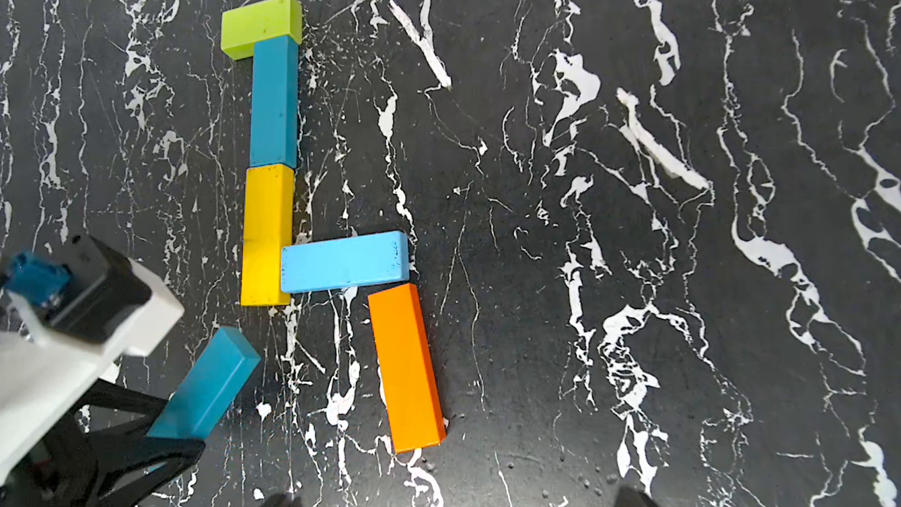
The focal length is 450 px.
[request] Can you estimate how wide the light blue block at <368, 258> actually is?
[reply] 2.9 cm
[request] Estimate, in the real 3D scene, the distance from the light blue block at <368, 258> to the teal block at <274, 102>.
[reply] 13.1 cm
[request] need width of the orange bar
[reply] 3.2 cm
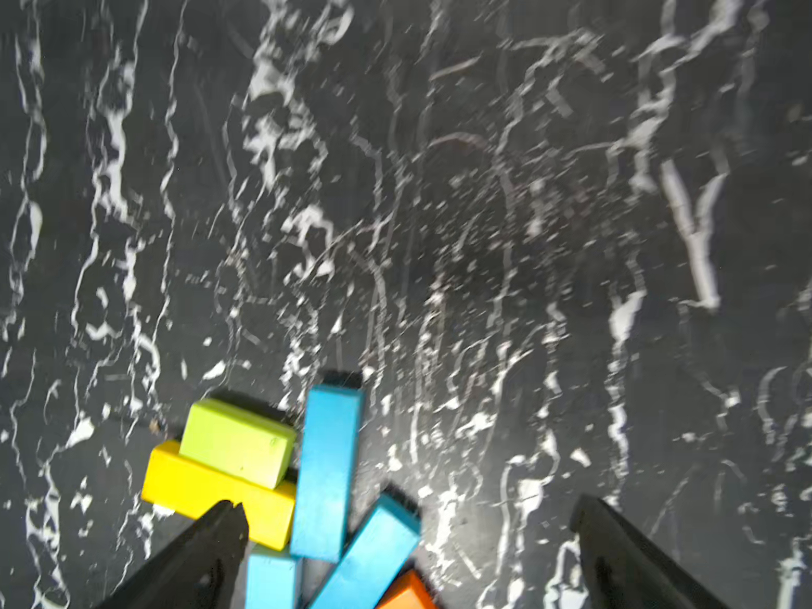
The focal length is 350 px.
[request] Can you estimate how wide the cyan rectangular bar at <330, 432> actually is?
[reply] 3.1 cm
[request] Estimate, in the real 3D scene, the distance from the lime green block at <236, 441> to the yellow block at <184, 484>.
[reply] 3.8 cm
